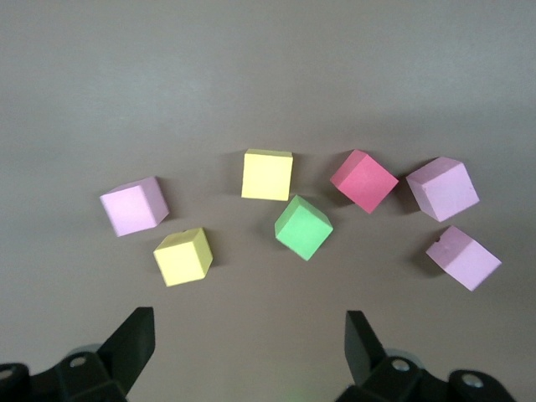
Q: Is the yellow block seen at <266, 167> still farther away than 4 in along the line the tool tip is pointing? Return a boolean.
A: true
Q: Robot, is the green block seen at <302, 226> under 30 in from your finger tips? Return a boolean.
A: true
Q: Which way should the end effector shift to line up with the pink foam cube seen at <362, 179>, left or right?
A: Pretty sure it's right.
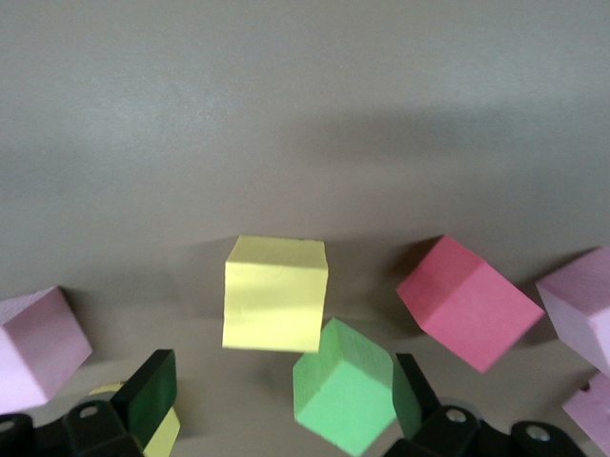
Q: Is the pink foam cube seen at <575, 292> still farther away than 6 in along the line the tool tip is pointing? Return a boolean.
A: false
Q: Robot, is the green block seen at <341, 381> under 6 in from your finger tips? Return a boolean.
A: true
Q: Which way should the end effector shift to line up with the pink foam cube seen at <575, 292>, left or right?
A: Pretty sure it's right.
